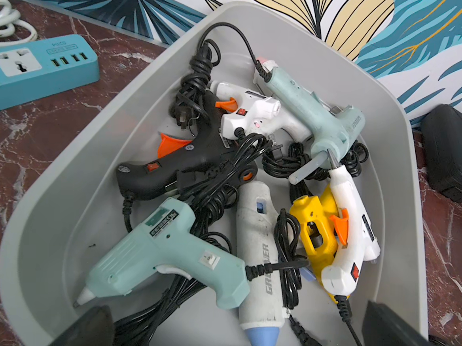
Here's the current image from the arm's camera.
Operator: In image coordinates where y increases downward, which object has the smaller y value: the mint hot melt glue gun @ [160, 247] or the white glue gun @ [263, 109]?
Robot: The white glue gun
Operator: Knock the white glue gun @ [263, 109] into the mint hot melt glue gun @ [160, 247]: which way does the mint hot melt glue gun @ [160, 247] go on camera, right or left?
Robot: Left
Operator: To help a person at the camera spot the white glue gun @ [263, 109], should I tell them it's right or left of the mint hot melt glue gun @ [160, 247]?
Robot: Right
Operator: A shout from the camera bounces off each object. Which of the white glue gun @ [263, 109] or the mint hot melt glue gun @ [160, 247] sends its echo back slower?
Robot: The white glue gun
